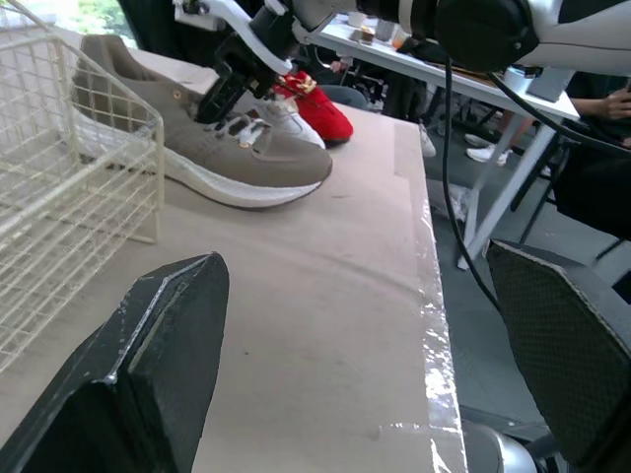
[INFO] range to point (308, 159) (cm): 37
[INFO] camera-to-point (175, 123) distance (cm): 35
[INFO] measured depth of point (265, 278) (cm): 31
[INFO] point (272, 38) depth estimate (cm): 33
[INFO] point (257, 30) distance from point (308, 159) (cm): 11
[INFO] point (257, 30) camera range (cm): 32
[INFO] point (152, 232) z distance from camera (cm): 32
[INFO] point (266, 75) camera range (cm): 35
